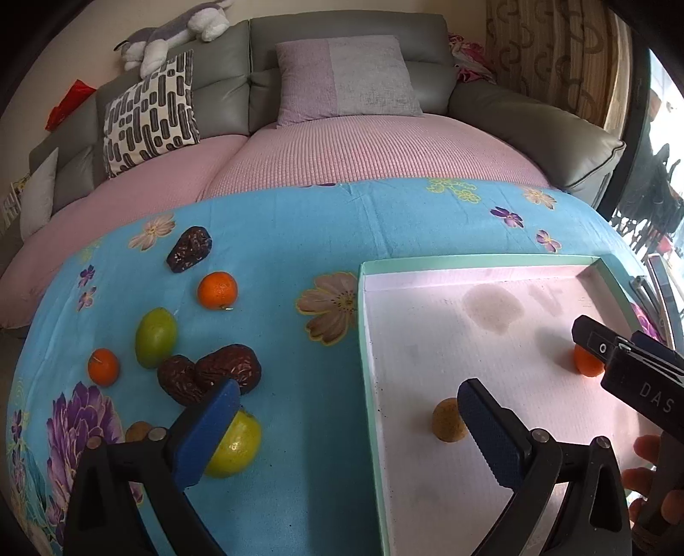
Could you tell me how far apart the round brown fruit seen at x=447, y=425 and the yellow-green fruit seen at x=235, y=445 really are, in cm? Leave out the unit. 11.7
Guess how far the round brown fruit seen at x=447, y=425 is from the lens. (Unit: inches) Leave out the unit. 5.0
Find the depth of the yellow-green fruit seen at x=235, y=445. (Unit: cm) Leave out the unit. 11.8
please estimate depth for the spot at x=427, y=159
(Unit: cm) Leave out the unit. 39.5
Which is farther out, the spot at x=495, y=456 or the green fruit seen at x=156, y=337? green fruit seen at x=156, y=337
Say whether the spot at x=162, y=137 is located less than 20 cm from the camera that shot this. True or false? false
